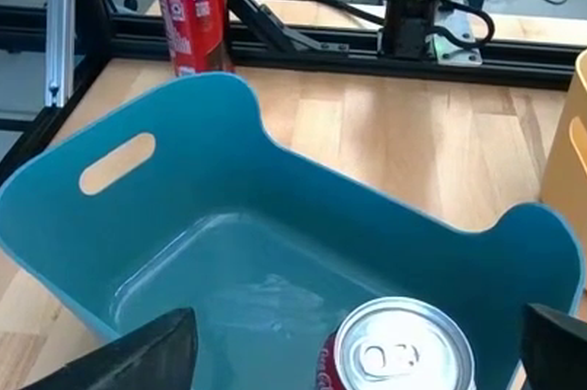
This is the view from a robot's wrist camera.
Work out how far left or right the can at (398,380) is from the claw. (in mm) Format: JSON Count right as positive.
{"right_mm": 20}
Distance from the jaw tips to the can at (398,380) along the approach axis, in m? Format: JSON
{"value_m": 0.053}
